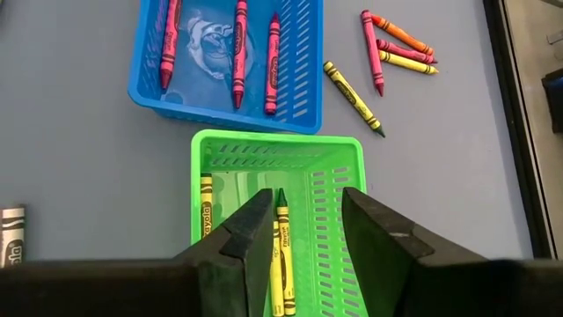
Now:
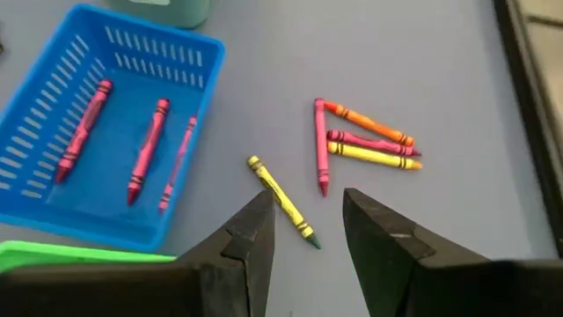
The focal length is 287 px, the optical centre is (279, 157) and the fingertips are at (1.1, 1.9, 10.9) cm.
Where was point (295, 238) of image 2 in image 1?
[366, 130]
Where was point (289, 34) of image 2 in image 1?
out of view
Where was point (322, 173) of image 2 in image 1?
[378, 77]
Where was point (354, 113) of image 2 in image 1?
[393, 25]
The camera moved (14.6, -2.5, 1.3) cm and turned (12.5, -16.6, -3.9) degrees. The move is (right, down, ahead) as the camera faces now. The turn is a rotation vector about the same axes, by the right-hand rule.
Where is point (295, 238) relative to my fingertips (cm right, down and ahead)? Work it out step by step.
Same point in image 1: (366, 130)
Lens distortion: small
Corrected for the turn = (366, 130) rotated by (-12.5, 16.6, 3.9) degrees = (470, 204)
Shift in x = 470 − 295 = 175 px
Pixels from centre = 470 − 279 = 191 px
Depth = (focal length × move right − pixels from centre × move ahead) ÷ shift = (287 × 14.6 − 191 × 1.3) ÷ 175 = (4190.2 − 248.3) ÷ 175 = 3941.9 ÷ 175 = 22.5 cm
Right of the camera = (x − centre x) × depth ÷ focal length = (295 − 279) × 22.5 ÷ 287 = 1.3 cm
Down from the camera = (y − centre y) × depth ÷ focal length = (238 − 157) × 22.5 ÷ 287 = 6.4 cm
Offset = (right, down, depth) − fingertips = (1.3, 6.4, 22.5) − (1.1, 1.9, 10.9) = (0.2, 4.5, 11.6) cm
Between the fingers? no
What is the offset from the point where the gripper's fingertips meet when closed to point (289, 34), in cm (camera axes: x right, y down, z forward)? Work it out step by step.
Same point in image 1: out of view, so can't triangulate
Depth ≈ 29.4 cm
Right of the camera = (x − centre x) × depth ÷ focal length = (289 − 279) × 29.4 ÷ 287 = 1.0 cm
Down from the camera = (y − centre y) × depth ÷ focal length = (34 − 157) × 29.4 ÷ 287 = -12.6 cm
Offset = (right, down, depth) − fingertips = (1.0, -12.6, 29.4) − (1.1, 1.9, 10.9) = (-0.1, -14.5, 18.5) cm
Between the fingers? no
